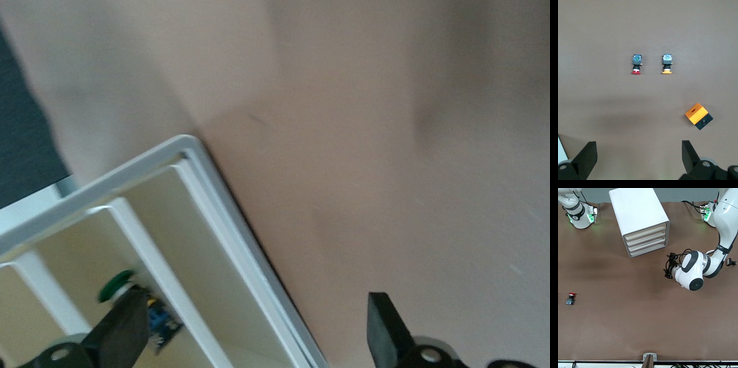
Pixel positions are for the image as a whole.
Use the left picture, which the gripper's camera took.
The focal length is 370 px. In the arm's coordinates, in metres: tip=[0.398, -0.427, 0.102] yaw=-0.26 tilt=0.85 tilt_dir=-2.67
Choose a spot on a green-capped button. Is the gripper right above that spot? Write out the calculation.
Green-capped button: at (117, 284)
Spot straight below the gripper: (375, 193)
Error right in the image ≈ -0.187 m
Error up in the image ≈ -0.132 m
Image right, in the arm's axes = (cos(yaw), sin(yaw)) = (cos(-0.26), sin(-0.26)) = (0.966, -0.257)
Image up, in the arm's axes = (-sin(yaw), cos(yaw)) = (0.257, 0.966)
Move = error right · image right + error up · image up = -0.187 · (0.966, -0.257) + (-0.132) · (0.257, 0.966) = (-0.215, -0.079) m
Goal = tip + move = (0.398, -0.427) + (-0.215, -0.079) = (0.183, -0.506) m
Length of the move = √((-0.215)² + (-0.079)²) = 0.229 m
Lined up (within 0.02 m)? 0.229 ≥ 0.02, so no
